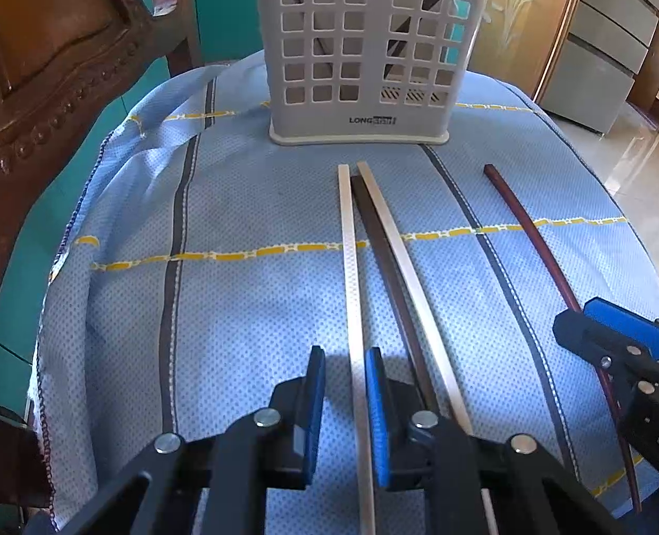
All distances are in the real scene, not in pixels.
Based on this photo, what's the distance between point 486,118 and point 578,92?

About 168.3 centimetres

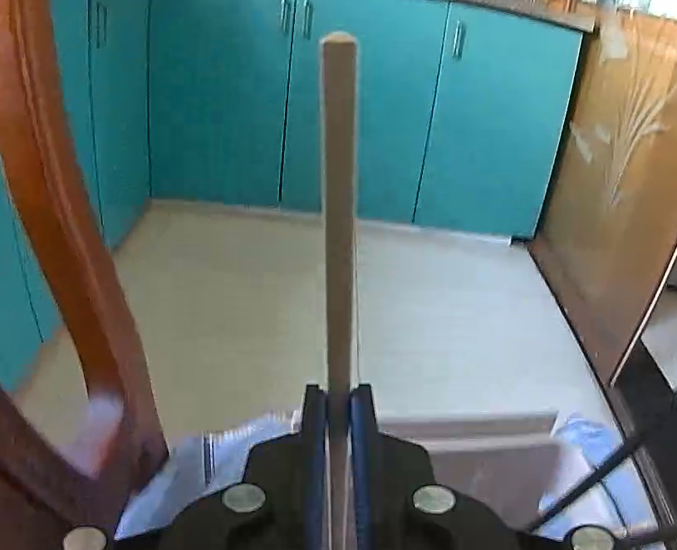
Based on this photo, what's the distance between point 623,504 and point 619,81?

About 119.1 centimetres

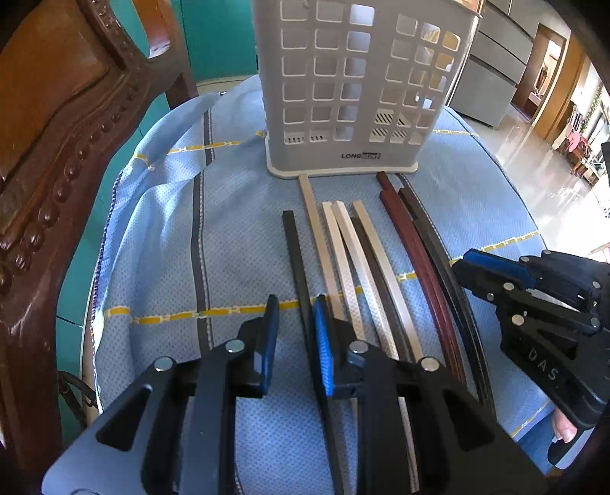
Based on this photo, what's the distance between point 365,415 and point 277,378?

About 6.6 centimetres

